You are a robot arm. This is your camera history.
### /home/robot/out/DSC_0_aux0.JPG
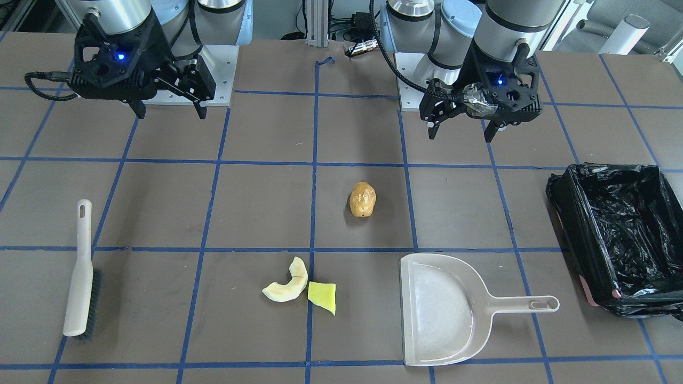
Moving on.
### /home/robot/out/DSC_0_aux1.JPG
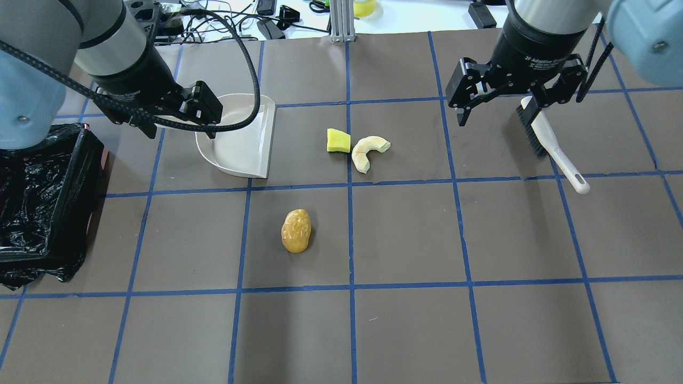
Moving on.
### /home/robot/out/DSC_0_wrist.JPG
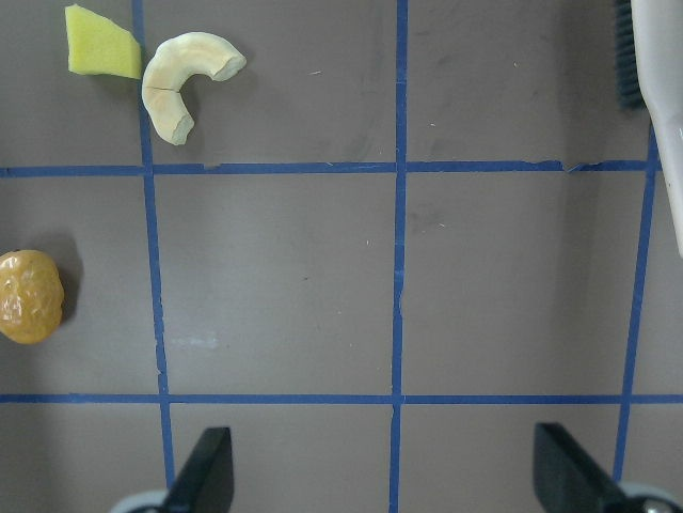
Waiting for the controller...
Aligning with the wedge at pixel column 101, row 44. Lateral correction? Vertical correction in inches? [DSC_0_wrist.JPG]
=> 9.0 to the left / 8.6 up
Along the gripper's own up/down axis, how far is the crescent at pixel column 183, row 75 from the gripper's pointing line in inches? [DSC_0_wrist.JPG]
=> 7.6 up
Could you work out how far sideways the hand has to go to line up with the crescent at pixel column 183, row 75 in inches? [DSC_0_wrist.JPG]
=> 6.3 to the left
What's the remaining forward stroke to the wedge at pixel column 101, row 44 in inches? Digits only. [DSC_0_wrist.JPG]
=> 11.8
